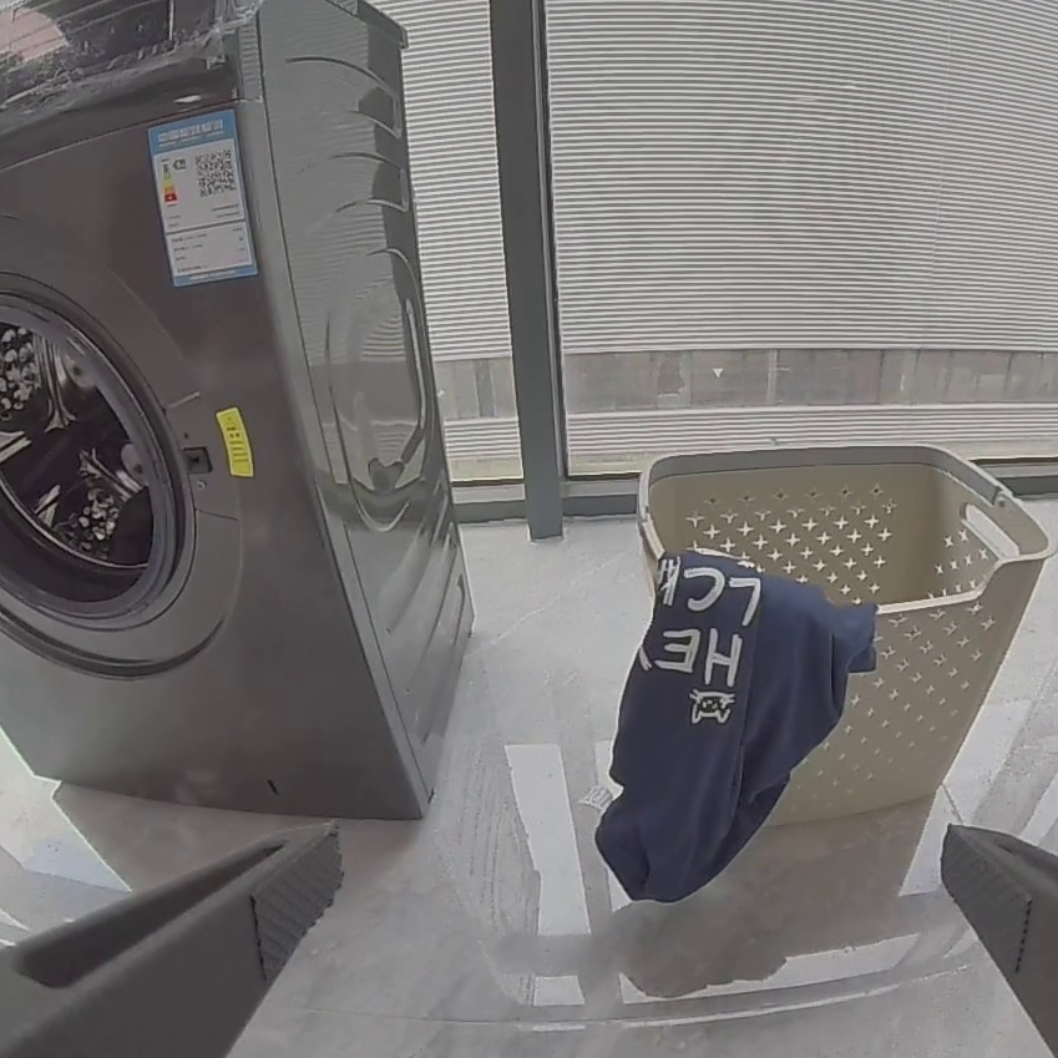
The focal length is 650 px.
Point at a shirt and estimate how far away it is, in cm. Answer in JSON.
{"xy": [723, 712], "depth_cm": 47.5}
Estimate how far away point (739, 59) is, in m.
1.006
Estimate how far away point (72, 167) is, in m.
0.335
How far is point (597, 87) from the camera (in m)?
1.020
